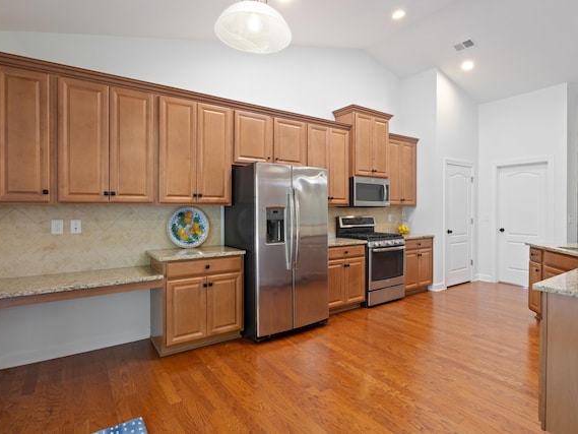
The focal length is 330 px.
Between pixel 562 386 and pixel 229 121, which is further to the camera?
pixel 229 121

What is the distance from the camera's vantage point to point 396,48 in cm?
486

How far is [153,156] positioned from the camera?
3.01 m

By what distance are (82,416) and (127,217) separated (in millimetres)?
1686

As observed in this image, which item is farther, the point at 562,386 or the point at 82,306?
the point at 82,306

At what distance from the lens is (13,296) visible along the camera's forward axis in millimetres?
2274

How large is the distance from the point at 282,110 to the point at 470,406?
343 centimetres

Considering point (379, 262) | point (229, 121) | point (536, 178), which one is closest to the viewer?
point (229, 121)

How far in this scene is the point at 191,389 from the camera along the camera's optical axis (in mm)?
2366

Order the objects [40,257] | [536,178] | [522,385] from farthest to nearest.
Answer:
[536,178] → [40,257] → [522,385]

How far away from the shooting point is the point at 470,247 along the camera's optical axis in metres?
5.68

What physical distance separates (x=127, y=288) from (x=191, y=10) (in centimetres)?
245

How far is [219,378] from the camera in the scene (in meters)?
2.52

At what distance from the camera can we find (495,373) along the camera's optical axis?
248 cm

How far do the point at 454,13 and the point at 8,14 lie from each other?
458cm

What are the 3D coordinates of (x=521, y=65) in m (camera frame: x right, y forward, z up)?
(3.43, 4.65, 2.23)

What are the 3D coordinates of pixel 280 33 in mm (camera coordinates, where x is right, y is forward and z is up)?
(-55, 2297, 1298)

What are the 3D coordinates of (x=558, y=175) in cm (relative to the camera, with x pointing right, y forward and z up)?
(414, 484, 64)

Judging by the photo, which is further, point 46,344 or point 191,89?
point 191,89

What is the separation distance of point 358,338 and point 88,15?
3734 millimetres

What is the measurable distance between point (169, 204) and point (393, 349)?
251 cm

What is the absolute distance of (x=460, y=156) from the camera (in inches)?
215

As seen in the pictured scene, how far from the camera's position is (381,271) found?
4344 mm
